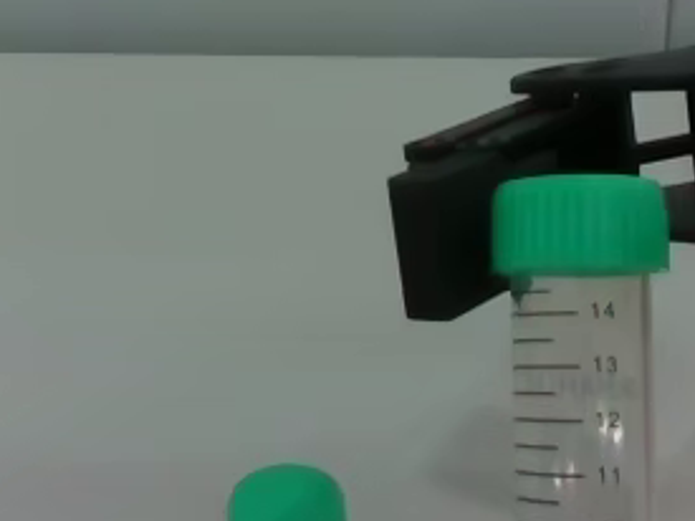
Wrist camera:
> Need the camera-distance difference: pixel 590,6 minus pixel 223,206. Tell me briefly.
Around 14.3 centimeters, I think.
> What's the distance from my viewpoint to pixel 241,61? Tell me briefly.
77.3 centimeters from the camera.
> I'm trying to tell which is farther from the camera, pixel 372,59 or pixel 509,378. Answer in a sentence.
Pixel 372,59, it's more distant.
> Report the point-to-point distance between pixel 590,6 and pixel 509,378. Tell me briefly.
roughly 31.0 centimeters
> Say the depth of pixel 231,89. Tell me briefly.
Roughly 74.0 centimeters.
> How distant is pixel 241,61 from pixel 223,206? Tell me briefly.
Roughly 16.1 centimeters in a straight line.
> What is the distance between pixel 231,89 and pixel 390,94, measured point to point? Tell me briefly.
roughly 7.7 centimeters
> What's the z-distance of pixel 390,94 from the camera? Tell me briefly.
Depth: 73.2 centimeters.
